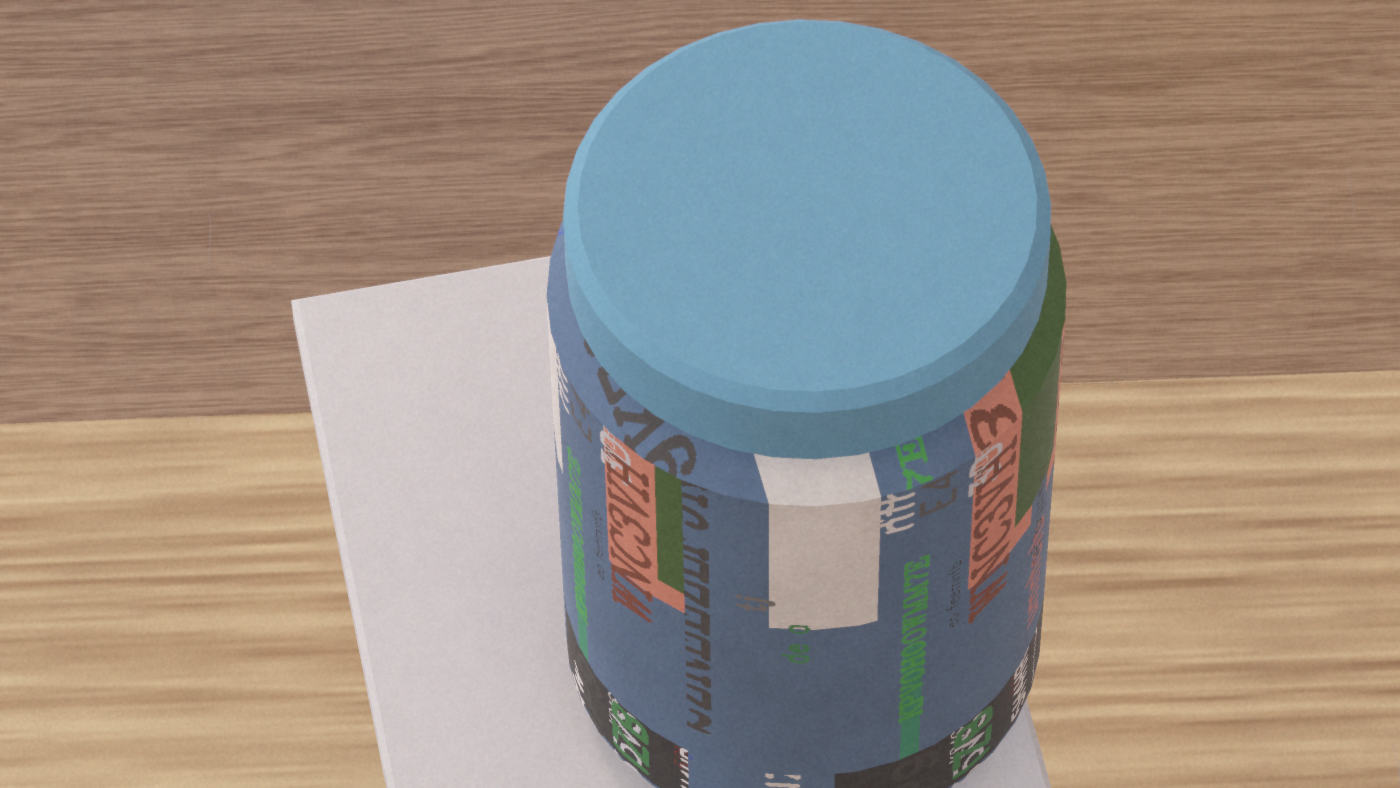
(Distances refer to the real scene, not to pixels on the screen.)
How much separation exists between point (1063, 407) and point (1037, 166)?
0.468m

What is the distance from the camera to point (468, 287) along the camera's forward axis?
873 millimetres

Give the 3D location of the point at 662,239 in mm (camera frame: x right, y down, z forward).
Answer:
(-5, -21, 738)

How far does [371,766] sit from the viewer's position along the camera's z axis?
1162 millimetres

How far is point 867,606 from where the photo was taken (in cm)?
76.0

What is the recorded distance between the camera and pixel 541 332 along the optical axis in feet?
2.848

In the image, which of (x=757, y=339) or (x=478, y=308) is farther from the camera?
(x=478, y=308)

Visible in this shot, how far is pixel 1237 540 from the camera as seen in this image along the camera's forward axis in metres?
1.192

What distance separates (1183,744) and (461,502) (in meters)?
0.347

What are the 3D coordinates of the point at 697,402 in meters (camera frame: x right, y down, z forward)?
(0.000, 0.001, 0.729)

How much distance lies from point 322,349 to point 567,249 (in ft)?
0.439

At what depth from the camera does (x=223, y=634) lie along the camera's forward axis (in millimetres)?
1181

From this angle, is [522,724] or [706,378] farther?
[522,724]

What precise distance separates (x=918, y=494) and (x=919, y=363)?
0.023 metres

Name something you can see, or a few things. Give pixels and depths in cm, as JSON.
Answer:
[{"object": "jar", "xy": [805, 412], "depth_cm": 72.5}]

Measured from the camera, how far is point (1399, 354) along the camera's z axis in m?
2.111

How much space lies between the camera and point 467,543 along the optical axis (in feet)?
2.775
